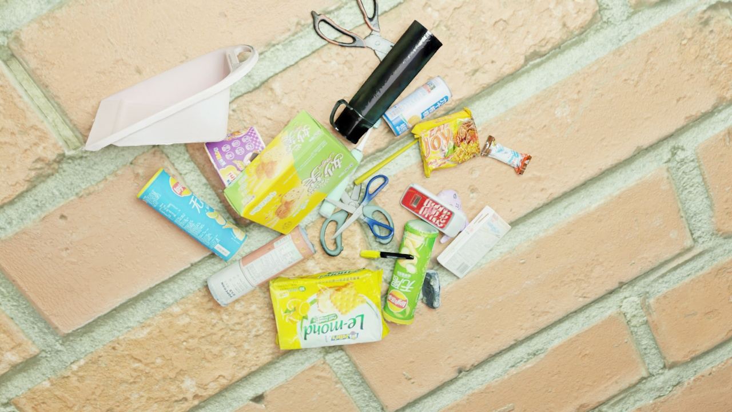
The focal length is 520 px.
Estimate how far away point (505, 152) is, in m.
1.07
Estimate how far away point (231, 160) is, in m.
0.92
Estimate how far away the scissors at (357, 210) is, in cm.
105.1
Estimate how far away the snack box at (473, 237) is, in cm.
111.5
